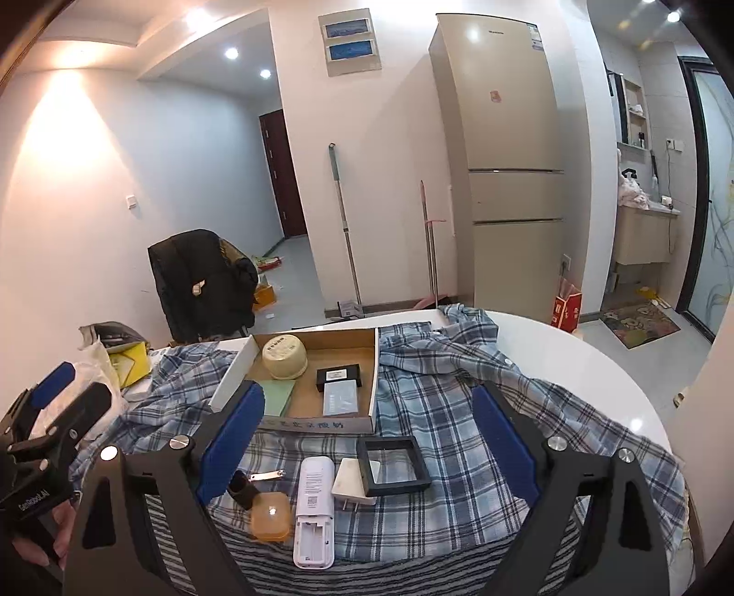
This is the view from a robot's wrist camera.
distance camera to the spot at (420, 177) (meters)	1.5
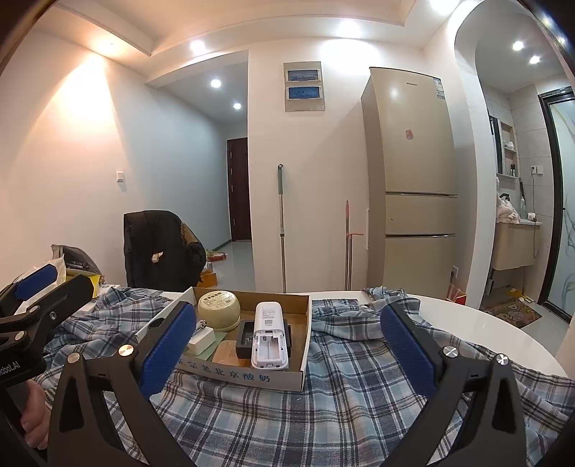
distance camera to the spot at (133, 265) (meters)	1.3
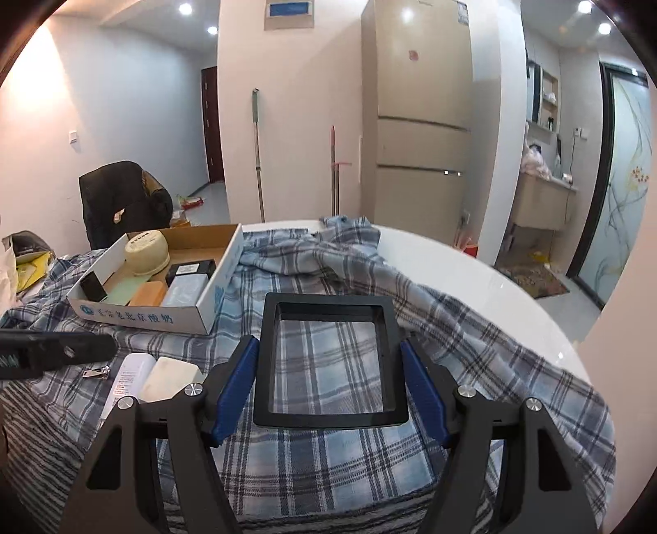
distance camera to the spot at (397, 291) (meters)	0.2
